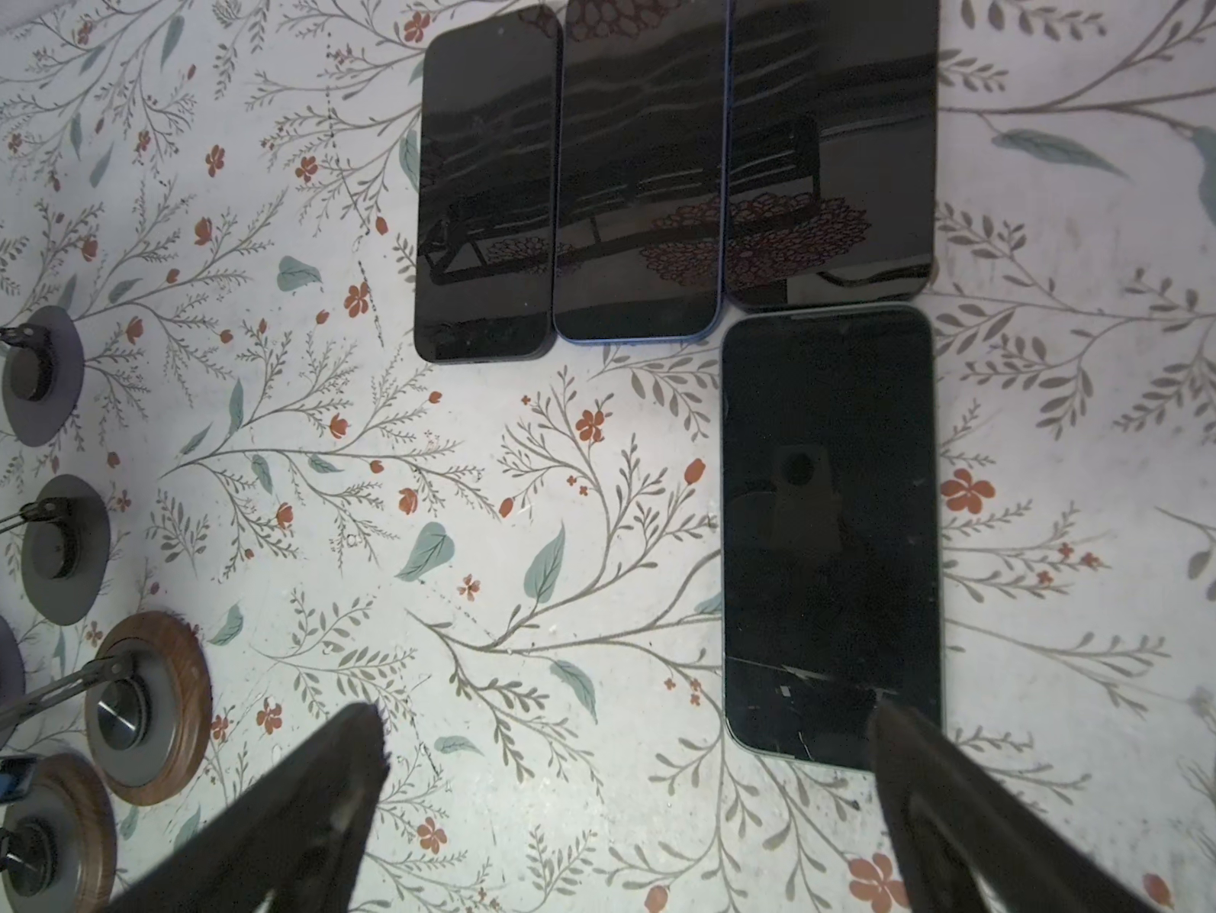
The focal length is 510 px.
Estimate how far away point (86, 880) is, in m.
0.28
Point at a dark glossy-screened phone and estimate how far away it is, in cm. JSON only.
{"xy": [830, 166], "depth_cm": 19.0}
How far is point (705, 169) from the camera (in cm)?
20.4
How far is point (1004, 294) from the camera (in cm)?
17.6
